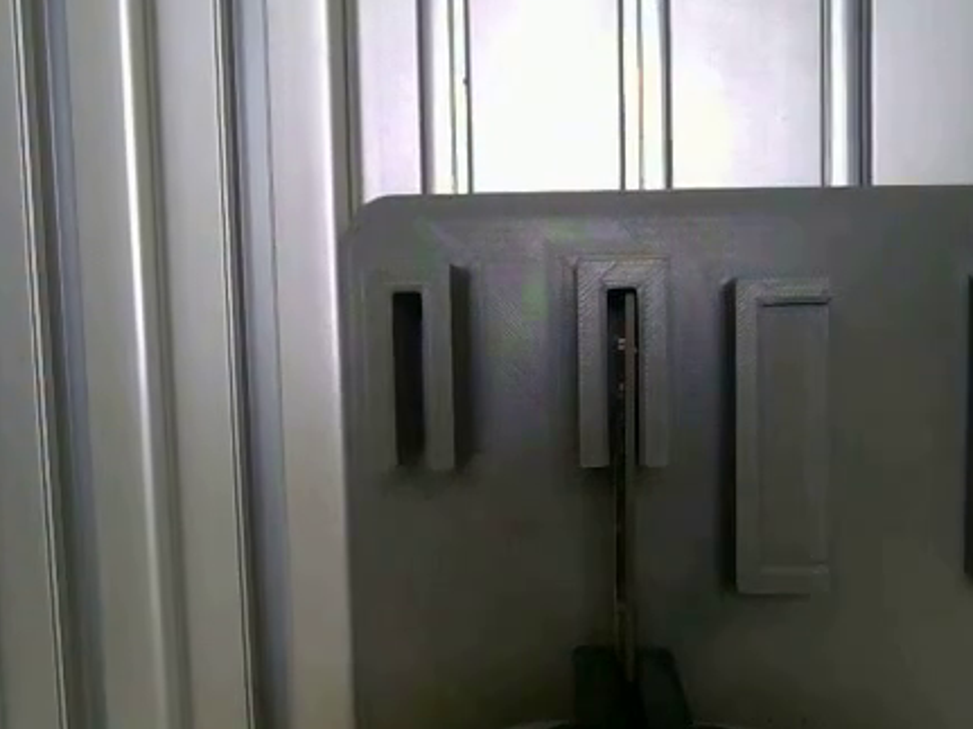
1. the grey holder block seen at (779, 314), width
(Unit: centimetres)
approximately 1.8 cm
